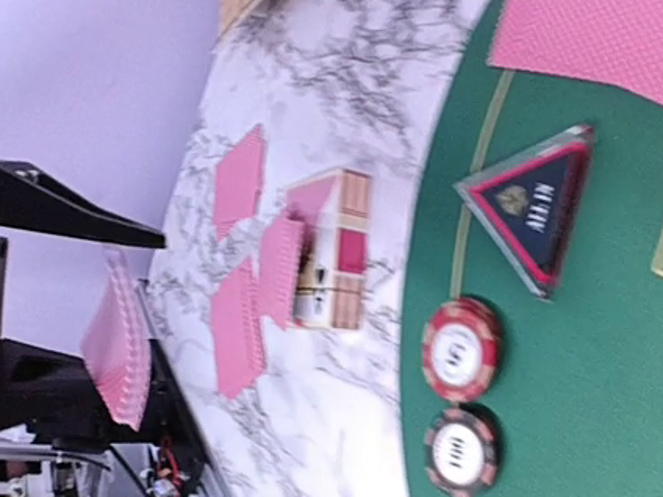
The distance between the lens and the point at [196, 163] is 0.56 m.
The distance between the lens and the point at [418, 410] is 0.25 m.
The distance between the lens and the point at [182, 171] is 0.60 m.
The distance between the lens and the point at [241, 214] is 0.44 m.
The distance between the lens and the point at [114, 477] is 0.69 m.
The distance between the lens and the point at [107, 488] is 0.73 m.
